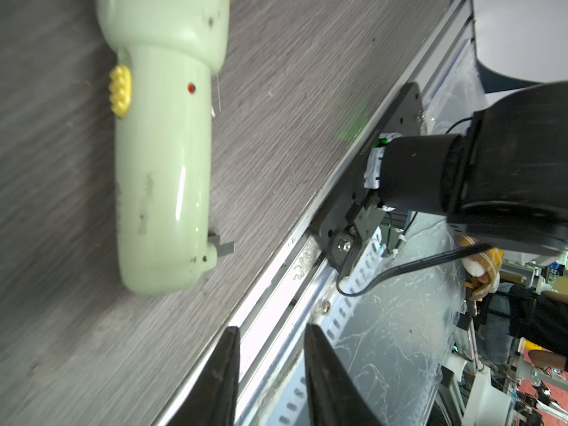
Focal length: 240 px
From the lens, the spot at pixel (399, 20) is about 24.2 centimeters away.
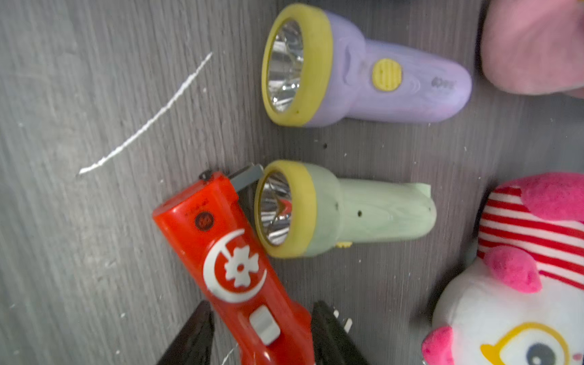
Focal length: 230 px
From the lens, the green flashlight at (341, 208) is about 10.5 centimeters away.
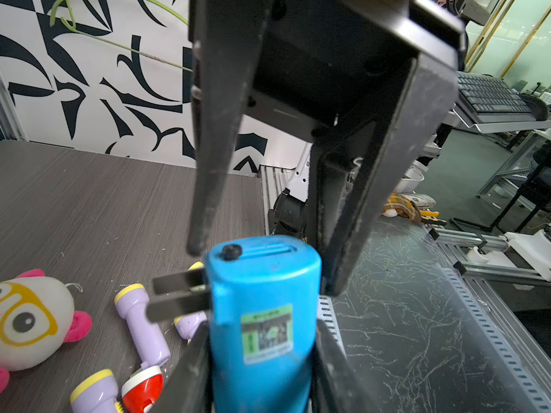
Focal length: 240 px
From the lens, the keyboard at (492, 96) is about 60.4 centimeters away.
